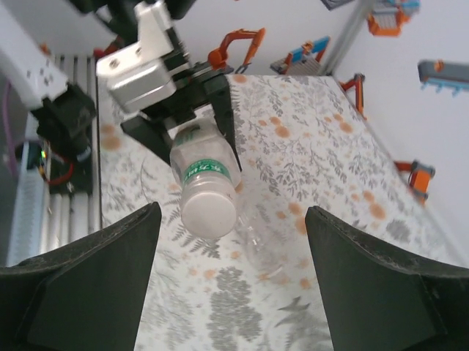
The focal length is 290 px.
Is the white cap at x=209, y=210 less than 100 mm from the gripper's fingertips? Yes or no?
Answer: Yes
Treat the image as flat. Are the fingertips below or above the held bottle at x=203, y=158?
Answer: Below
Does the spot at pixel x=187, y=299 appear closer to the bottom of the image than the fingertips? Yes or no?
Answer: Yes
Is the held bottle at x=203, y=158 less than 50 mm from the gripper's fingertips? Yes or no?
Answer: No
